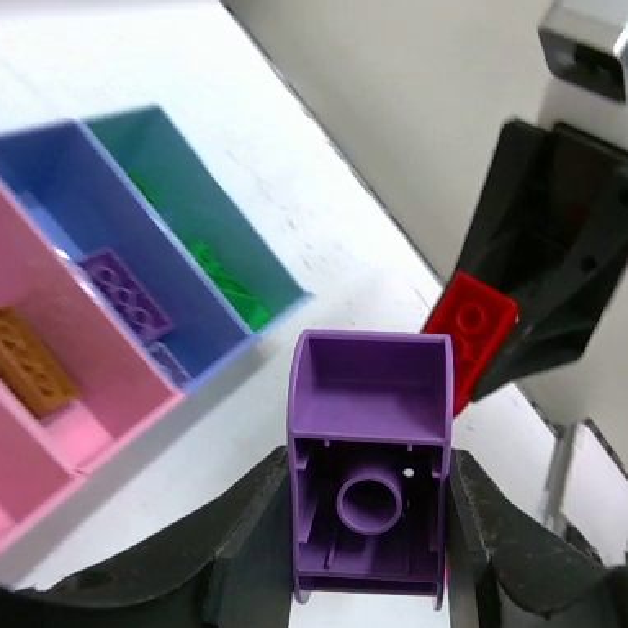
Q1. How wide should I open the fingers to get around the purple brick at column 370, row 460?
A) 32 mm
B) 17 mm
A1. A

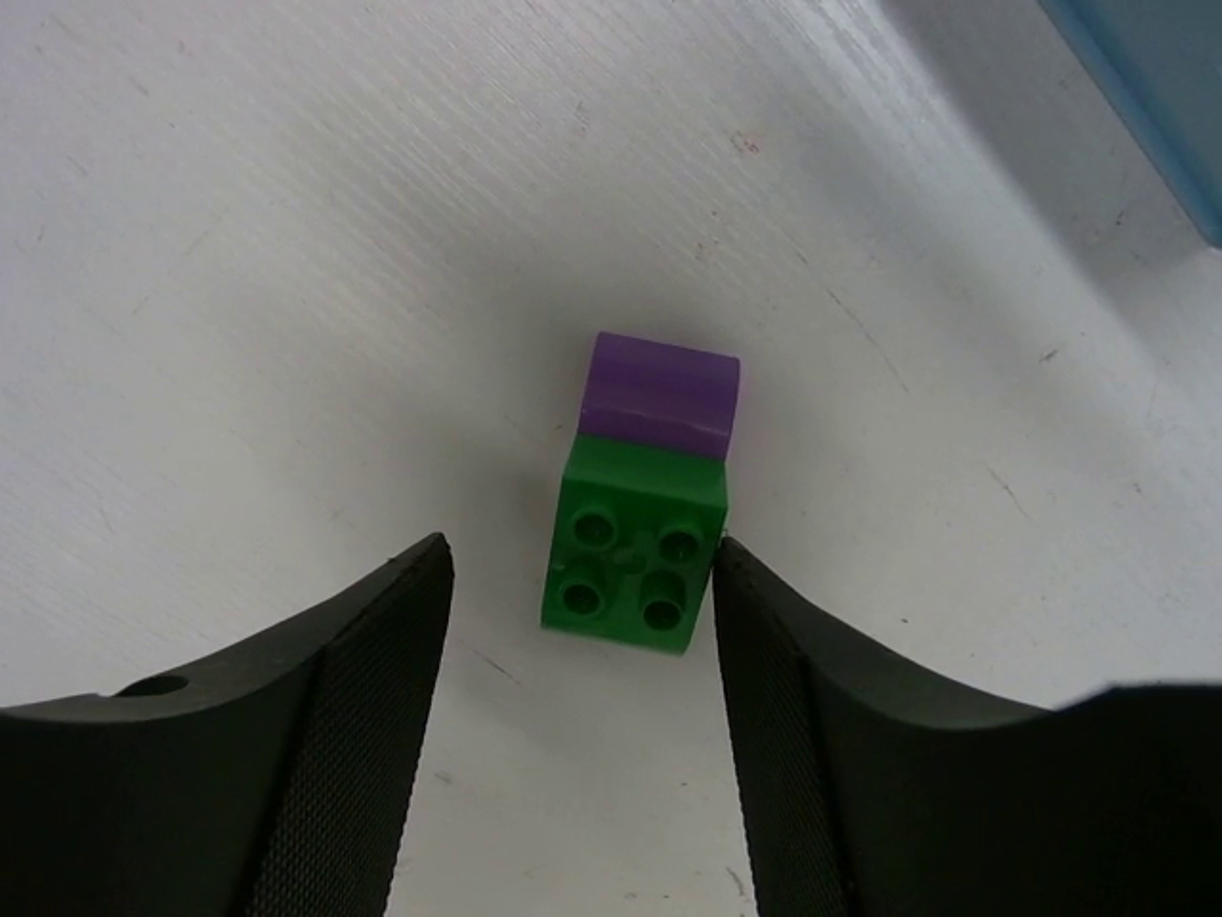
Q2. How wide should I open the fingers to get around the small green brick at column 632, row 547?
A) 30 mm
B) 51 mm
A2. A

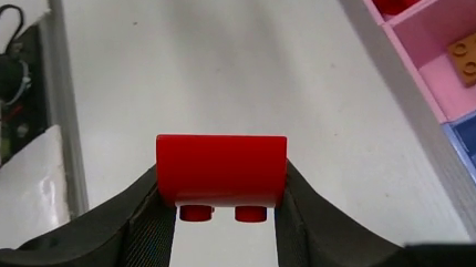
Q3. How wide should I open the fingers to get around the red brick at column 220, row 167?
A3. 18 mm

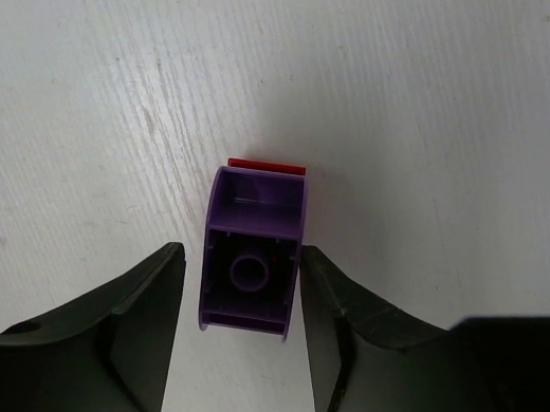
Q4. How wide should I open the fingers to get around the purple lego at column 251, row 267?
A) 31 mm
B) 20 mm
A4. A

